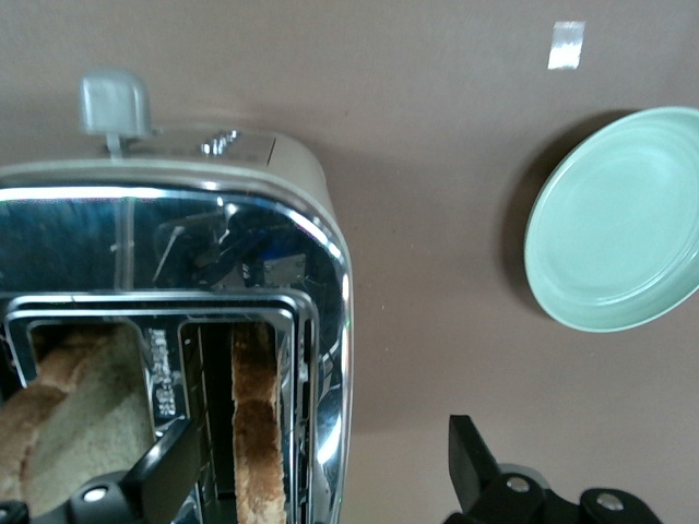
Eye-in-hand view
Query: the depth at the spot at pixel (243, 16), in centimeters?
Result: 27.5 centimeters
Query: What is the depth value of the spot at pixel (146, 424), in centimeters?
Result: 19.0 centimeters
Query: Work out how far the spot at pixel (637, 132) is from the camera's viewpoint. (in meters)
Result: 0.332 meters
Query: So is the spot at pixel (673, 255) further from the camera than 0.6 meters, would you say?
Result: no
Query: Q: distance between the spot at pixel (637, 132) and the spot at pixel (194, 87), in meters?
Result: 0.336 meters
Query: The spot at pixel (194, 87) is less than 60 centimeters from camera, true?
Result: yes
